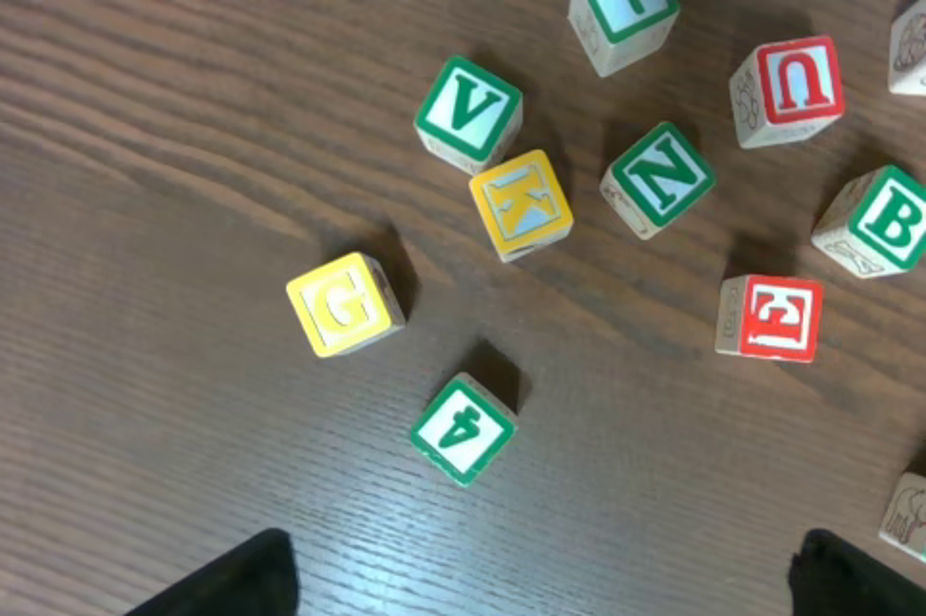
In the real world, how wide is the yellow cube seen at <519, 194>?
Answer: 30 mm
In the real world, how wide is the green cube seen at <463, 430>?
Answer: 29 mm
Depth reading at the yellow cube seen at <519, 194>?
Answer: 226 mm
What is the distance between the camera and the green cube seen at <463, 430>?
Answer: 228 mm
